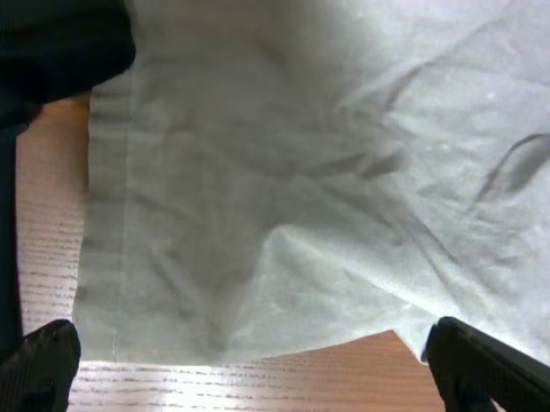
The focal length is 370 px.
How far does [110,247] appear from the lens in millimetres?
179

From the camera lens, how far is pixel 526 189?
253 millimetres

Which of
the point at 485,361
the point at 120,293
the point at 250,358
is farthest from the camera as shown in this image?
the point at 250,358

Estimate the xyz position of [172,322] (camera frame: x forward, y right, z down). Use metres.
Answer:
(0.193, -0.054, 0.061)

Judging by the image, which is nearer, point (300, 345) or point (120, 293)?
point (120, 293)

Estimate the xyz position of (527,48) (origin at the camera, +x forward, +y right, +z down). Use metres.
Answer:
(0.239, 0.157, -0.099)

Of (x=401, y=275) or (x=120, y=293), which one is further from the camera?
(x=401, y=275)

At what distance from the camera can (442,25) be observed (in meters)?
0.219

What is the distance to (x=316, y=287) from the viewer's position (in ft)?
0.707

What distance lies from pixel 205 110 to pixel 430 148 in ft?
0.443

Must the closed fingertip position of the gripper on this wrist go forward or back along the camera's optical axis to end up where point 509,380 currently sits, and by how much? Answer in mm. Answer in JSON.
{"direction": "back", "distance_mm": 26}

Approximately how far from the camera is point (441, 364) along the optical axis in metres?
0.091

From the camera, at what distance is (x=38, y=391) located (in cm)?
8.0

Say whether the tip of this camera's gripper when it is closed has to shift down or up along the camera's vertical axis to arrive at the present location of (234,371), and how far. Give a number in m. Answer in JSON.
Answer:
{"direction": "down", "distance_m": 0.059}

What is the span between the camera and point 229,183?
0.193 m

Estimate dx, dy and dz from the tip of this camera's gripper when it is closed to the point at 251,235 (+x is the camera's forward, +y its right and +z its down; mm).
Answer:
(105, -7, -18)

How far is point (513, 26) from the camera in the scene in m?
0.234

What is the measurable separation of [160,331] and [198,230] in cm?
5.7

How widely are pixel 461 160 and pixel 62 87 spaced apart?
22.2cm

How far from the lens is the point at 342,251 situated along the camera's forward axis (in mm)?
214

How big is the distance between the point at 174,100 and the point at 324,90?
80mm

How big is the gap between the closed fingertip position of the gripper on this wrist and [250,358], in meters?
0.126

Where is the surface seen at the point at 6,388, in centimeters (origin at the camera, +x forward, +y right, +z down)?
(6.7, -5.1, 3.5)

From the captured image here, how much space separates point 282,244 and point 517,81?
0.595 feet

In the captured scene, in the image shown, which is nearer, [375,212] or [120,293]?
[120,293]

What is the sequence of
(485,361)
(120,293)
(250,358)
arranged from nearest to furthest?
(485,361) < (120,293) < (250,358)
